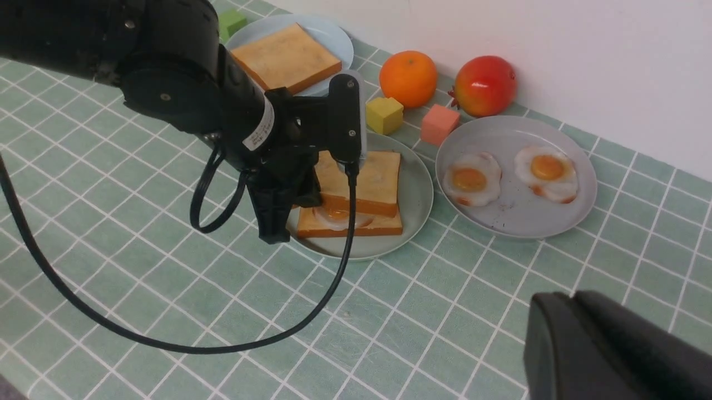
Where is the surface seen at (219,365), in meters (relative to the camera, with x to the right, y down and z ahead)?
(-0.140, 0.149, 0.482)

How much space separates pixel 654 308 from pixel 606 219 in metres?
0.112

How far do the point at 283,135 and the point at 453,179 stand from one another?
266 millimetres

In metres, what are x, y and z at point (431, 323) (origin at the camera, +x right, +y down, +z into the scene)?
(0.066, 0.115, 0.508)

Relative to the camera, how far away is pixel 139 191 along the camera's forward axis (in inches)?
23.84

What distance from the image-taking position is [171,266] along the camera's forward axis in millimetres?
545

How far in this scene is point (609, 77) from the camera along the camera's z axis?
59.4 centimetres

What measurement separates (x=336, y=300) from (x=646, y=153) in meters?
0.433

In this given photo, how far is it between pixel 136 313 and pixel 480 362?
34.6cm

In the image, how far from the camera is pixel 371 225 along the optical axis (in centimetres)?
55.4

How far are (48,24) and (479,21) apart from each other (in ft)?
1.655

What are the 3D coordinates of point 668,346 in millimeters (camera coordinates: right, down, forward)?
(52, 24, 87)

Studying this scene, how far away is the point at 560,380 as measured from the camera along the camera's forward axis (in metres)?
0.083

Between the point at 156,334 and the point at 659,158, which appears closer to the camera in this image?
the point at 156,334

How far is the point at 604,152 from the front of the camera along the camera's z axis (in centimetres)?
64.3

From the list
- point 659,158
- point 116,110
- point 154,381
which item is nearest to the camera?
point 154,381

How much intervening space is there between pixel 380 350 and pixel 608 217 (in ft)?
1.014

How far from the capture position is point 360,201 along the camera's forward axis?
546 mm

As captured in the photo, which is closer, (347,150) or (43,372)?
(347,150)

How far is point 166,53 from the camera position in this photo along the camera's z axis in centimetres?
29.3

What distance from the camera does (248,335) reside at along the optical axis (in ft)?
1.640

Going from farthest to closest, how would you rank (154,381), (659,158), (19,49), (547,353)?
1. (659,158)
2. (154,381)
3. (19,49)
4. (547,353)

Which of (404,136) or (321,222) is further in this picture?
(404,136)
